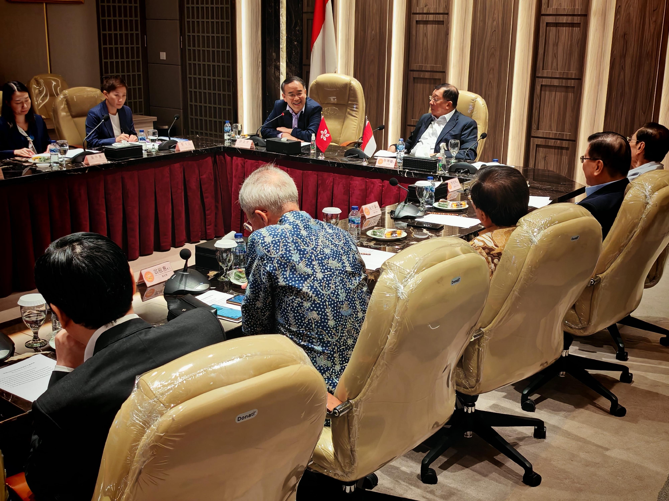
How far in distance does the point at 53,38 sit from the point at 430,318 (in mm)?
6921

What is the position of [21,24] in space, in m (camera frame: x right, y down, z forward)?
(-3.30, -2.39, 6.64)

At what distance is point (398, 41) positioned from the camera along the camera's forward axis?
6.05 metres

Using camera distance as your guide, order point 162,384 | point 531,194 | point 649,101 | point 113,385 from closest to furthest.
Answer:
point 162,384 → point 113,385 → point 531,194 → point 649,101

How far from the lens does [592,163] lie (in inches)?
111

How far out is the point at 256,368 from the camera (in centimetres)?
96

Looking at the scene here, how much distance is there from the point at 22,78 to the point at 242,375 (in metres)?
6.94

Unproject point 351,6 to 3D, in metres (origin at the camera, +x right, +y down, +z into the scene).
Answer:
(0.17, -2.41, 6.21)

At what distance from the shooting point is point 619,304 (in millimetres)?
2518

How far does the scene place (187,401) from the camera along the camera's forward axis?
2.93 feet

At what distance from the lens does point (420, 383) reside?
1.56 m

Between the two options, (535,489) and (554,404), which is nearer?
(535,489)

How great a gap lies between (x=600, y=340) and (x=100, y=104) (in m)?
3.64

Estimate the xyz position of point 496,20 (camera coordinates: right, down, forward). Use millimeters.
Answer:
(1412, -2005, 5469)

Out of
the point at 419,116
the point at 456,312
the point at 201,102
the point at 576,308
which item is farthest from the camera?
the point at 201,102

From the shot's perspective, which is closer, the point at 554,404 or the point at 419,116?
the point at 554,404

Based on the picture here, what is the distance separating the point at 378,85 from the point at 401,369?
16.8 ft

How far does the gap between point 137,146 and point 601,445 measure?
316cm

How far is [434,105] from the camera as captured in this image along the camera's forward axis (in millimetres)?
4449

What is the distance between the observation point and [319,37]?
244 inches

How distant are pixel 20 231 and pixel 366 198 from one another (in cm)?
204

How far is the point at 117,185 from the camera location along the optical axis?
157 inches

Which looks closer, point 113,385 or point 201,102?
point 113,385
